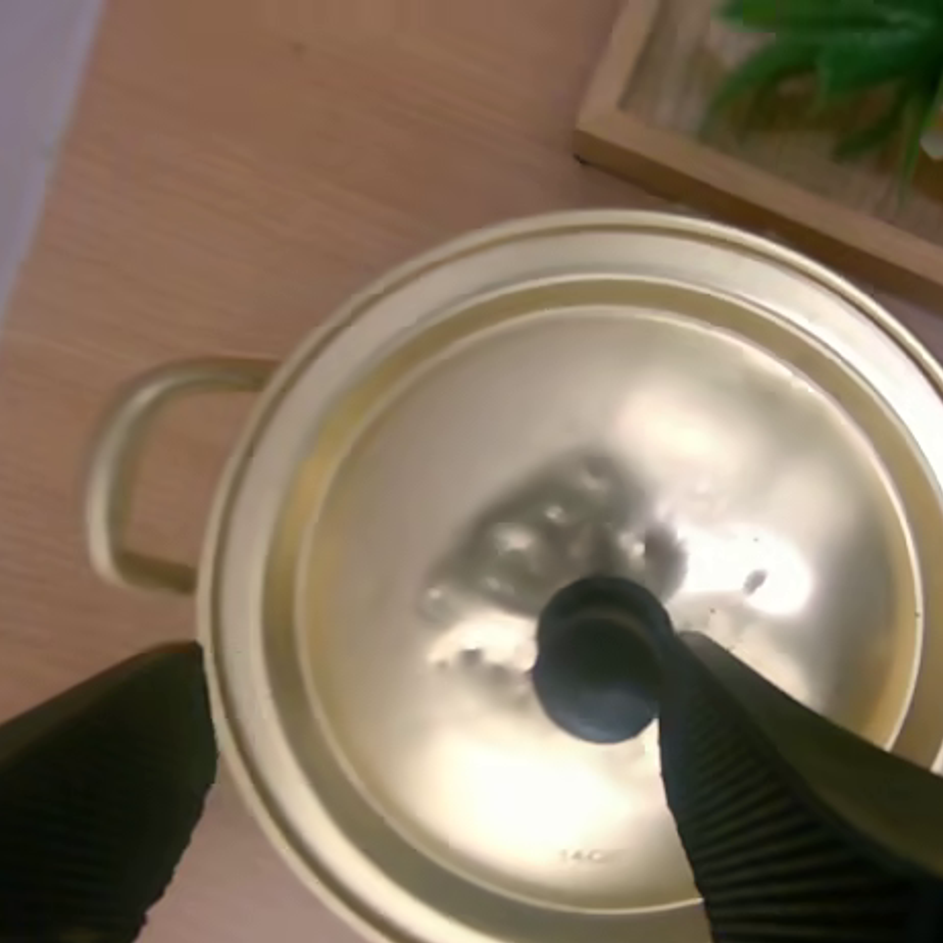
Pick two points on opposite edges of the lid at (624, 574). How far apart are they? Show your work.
Actual size ~ 16.7 cm
Edges: (258, 821), (939, 363)
Size in the image = sqrt((939 - 258)**2 + (821 - 363)**2) = 821 px
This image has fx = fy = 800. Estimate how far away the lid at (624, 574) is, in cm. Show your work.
Depth = focal length * actual size / size in the image = 800 * 16.7 / 821 = 16.3 cm
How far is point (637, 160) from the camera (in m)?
0.205
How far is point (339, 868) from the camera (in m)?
0.172
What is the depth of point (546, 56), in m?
0.222
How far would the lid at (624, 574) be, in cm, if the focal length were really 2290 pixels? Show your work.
Depth = focal length * actual size / size in the image = 2290 * 16.7 / 821 = 46.6 cm
